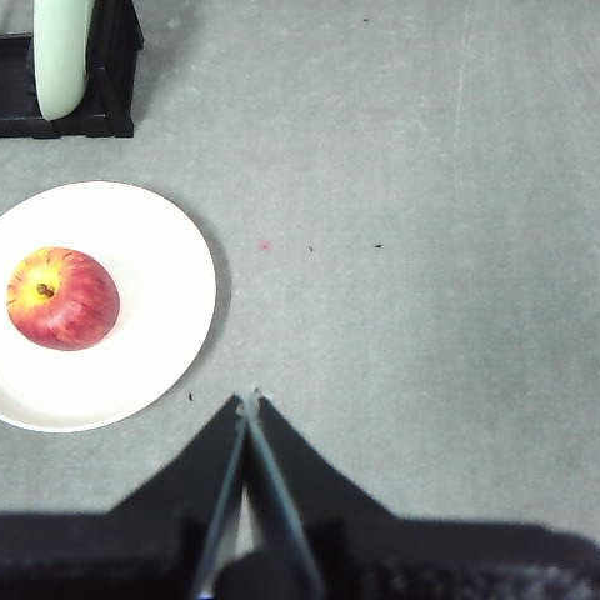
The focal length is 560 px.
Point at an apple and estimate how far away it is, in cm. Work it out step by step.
Position in the image: (61, 293)
Opposite edges: (63, 248), (63, 349)
Size in the image = 349 - 248 = 101 px
Real size ≈ 6.9 cm
Distance = focal length * real size / size in the image = 560 * 6.9 / 101 = 38.3 cm
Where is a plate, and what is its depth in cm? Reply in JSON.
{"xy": [39, 388], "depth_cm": 41.5}
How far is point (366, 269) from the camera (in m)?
0.436
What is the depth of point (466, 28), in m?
0.527
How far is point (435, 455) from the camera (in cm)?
37.7
